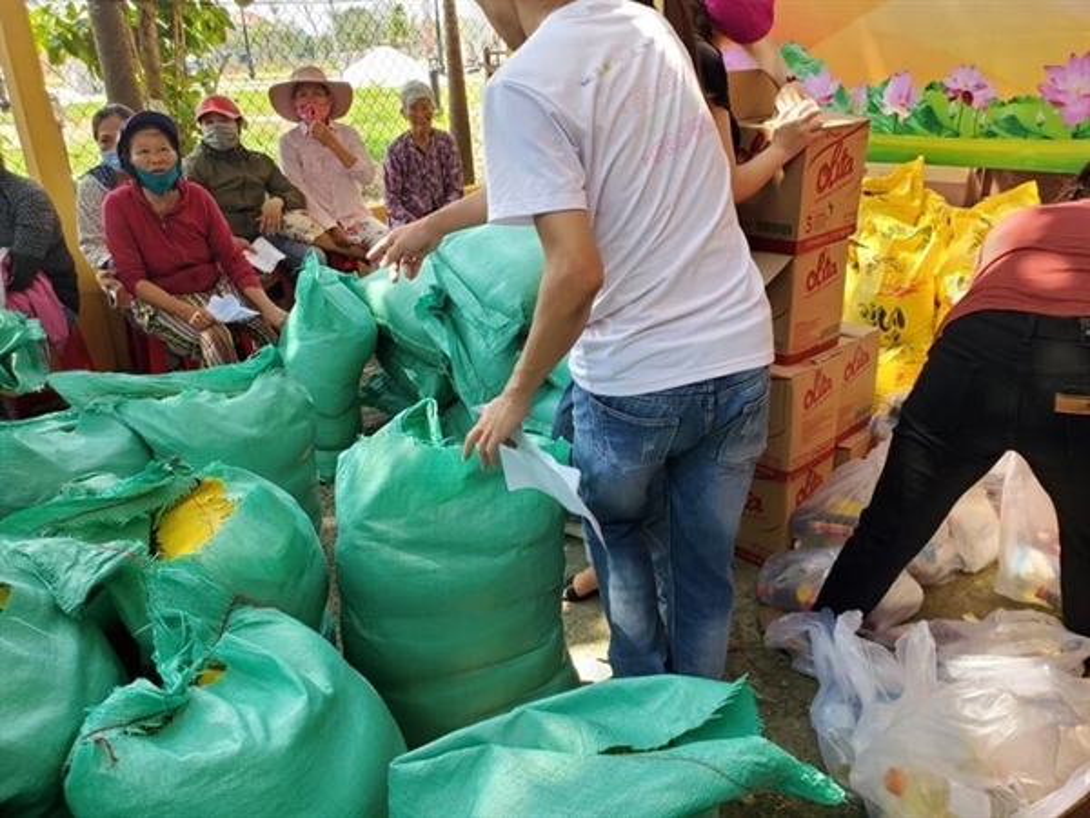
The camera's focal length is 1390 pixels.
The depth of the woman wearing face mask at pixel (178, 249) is 15.5 ft.
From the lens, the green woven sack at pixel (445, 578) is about 9.2 ft away.
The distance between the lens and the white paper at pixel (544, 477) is 8.5 ft.
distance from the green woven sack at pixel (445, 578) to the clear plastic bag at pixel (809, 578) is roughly 3.8 ft
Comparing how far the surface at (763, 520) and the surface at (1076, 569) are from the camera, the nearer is the surface at (1076, 569).
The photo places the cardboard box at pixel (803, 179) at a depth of 11.2 ft.
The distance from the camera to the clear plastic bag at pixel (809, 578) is 11.6 ft.
